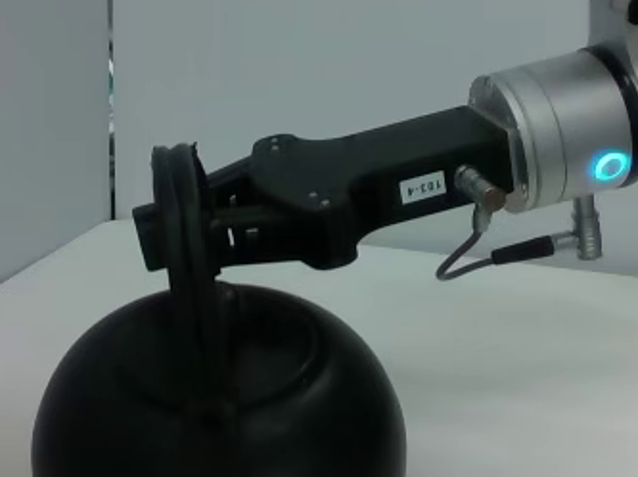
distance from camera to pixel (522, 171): 17.6 inches.
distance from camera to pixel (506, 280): 30.3 inches.
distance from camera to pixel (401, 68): 31.6 inches.
